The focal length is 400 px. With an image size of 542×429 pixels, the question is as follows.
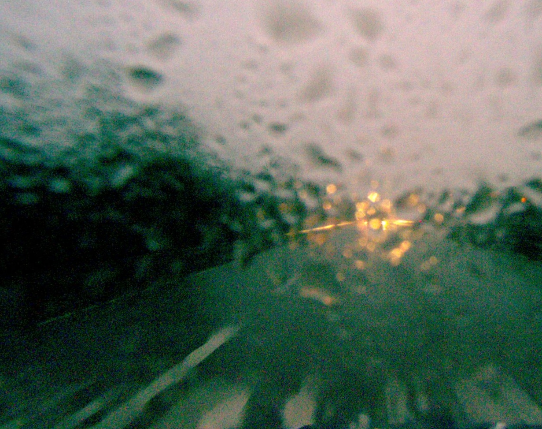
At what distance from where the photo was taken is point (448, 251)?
17.4 metres

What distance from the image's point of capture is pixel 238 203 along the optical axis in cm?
3402

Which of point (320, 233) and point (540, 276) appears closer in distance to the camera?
point (540, 276)

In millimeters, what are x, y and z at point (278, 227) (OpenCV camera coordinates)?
(1178, 1402, 42218)

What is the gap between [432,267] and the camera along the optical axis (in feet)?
40.7

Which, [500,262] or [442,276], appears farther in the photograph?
[500,262]

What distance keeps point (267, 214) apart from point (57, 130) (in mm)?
21760

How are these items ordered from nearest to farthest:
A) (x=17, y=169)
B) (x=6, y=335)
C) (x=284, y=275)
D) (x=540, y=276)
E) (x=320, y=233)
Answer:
(x=6, y=335), (x=540, y=276), (x=284, y=275), (x=17, y=169), (x=320, y=233)

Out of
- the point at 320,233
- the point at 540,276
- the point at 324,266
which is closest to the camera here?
the point at 540,276

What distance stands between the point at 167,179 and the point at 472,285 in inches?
693

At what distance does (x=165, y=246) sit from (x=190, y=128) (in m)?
7.25

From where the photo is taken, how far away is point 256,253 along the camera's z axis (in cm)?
2364

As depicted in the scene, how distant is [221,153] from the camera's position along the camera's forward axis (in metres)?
23.8

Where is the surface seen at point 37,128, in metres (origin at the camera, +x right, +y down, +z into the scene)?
(-21.28, -8.07, 44.97)

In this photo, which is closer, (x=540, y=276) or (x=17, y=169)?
(x=540, y=276)

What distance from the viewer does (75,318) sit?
29.1ft

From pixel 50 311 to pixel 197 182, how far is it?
598 inches

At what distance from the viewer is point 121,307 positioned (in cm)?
965

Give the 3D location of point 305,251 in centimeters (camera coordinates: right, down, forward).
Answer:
(207, 205, 2225)

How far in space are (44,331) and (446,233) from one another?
90.3 ft

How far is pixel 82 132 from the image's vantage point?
136ft

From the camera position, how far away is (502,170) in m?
3.10

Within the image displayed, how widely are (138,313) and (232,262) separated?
964 cm
